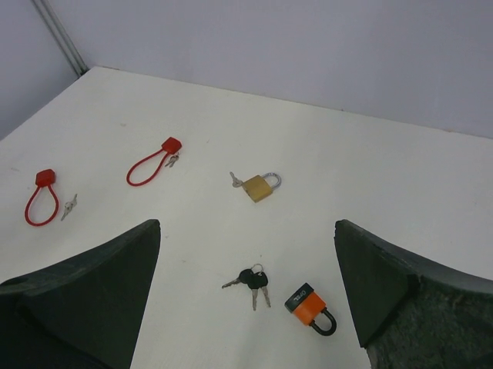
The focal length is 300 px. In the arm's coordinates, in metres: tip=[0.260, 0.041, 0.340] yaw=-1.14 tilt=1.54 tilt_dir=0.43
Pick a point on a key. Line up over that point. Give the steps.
Key: pixel (245, 276)
Going straight down, the gripper lands at: (274, 351)
Offset right in the image ~ -0.040 m
Offset up in the image ~ 0.107 m
Image right, in the arm's axes = (cos(yaw), sin(yaw)) = (cos(-1.14), sin(-1.14)) = (0.418, -0.909)
Image up, in the arm's axes = (-sin(yaw), cos(yaw)) = (0.909, 0.418)
Move = offset right * image right + offset up * image up = -0.040 * (0.418, -0.909) + 0.107 * (0.909, 0.418) = (0.081, 0.081) m
Target = tip + move = (0.260, 0.041) + (0.081, 0.081) = (0.341, 0.122) m
Distance to move = sqrt(0.081**2 + 0.081**2) = 0.115 m
Already lined up (within 0.02 m)? 0.115 >= 0.02, so no
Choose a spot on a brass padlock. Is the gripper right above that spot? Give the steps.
Brass padlock: pixel (257, 187)
Going straight down, the gripper lands at: (274, 351)
Offset right in the image ~ -0.017 m
Offset up in the image ~ 0.273 m
Image right, in the arm's axes = (cos(yaw), sin(yaw)) = (cos(-1.14), sin(-1.14)) = (0.418, -0.909)
Image up, in the arm's axes = (-sin(yaw), cos(yaw)) = (0.909, 0.418)
Move = offset right * image right + offset up * image up = -0.017 * (0.418, -0.909) + 0.273 * (0.909, 0.418) = (0.241, 0.130) m
Target = tip + move = (0.260, 0.041) + (0.241, 0.130) = (0.501, 0.171) m
Distance to move = sqrt(0.241**2 + 0.130**2) = 0.274 m
Lined up (within 0.02 m)? 0.274 >= 0.02, so no
